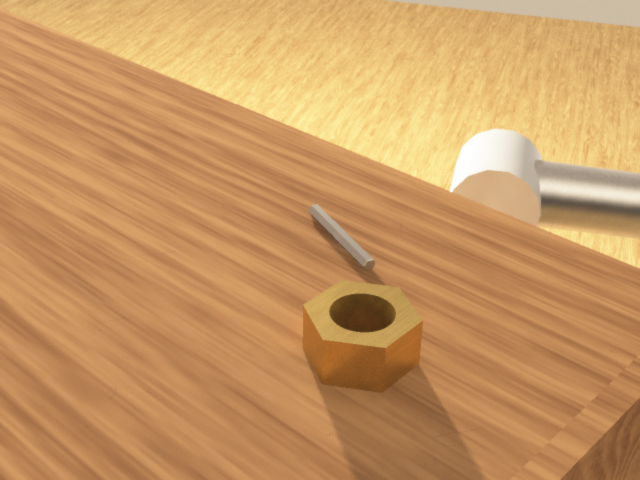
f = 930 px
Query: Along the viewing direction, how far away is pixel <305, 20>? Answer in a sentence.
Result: The depth of pixel <305, 20> is 15.3 ft.
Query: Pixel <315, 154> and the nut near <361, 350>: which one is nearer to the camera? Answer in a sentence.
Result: The nearer to the camera, of pixel <315, 154> and the nut near <361, 350>, is the nut near <361, 350>.
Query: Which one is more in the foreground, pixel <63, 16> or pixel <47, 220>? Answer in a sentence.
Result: When pixel <63, 16> and pixel <47, 220> are compared by distance to the camera, the closer is pixel <47, 220>.
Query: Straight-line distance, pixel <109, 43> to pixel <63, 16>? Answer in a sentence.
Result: The distance of pixel <109, 43> from pixel <63, 16> is about 1.6 ft.
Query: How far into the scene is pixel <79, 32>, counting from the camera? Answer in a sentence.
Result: The z-distance from the camera to pixel <79, 32> is 14.6 ft.
